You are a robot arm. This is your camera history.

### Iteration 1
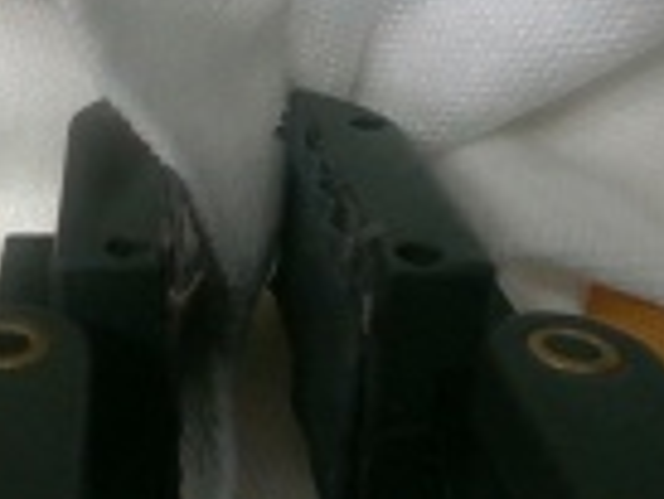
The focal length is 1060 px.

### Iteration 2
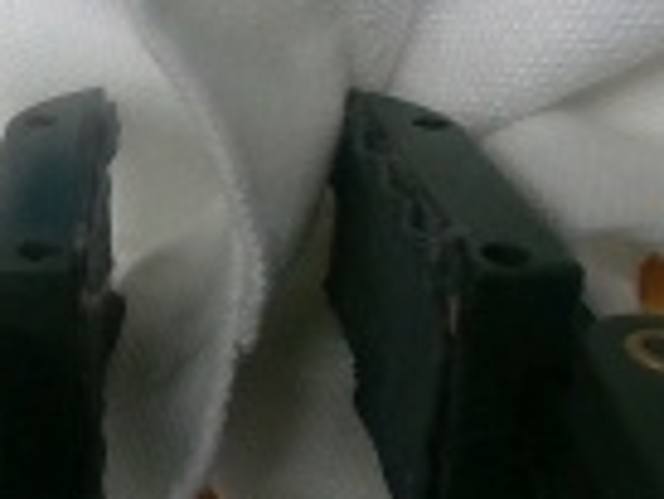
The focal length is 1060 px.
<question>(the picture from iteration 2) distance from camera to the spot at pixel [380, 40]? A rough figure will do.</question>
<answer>Along the camera's viewing axis, the spot at pixel [380, 40] is 9 cm out.</answer>
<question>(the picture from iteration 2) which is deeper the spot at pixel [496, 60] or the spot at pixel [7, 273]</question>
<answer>Ranking the spot at pixel [496, 60] and the spot at pixel [7, 273] by depth, the farther comes out as the spot at pixel [496, 60].</answer>
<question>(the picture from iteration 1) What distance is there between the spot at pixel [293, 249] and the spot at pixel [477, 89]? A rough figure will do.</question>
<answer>A straight line from the spot at pixel [293, 249] to the spot at pixel [477, 89] would be 2 cm long.</answer>
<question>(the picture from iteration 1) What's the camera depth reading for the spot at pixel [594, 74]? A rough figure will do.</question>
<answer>The camera's distance to the spot at pixel [594, 74] comes out to 10 cm.</answer>
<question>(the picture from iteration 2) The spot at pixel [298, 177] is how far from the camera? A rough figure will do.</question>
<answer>The spot at pixel [298, 177] is at a depth of 9 cm.</answer>
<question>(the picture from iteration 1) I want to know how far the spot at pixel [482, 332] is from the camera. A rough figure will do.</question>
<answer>The camera is separated from the spot at pixel [482, 332] by 7 cm.</answer>
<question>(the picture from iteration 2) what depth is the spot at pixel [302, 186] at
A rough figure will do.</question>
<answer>The spot at pixel [302, 186] lies at roughly 9 cm from the camera.</answer>
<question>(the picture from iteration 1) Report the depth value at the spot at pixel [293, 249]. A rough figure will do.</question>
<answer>The camera's distance to the spot at pixel [293, 249] comes out to 9 cm.</answer>
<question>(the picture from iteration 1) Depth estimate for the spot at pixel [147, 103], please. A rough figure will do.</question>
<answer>The range from the camera to the spot at pixel [147, 103] is 8 cm.</answer>
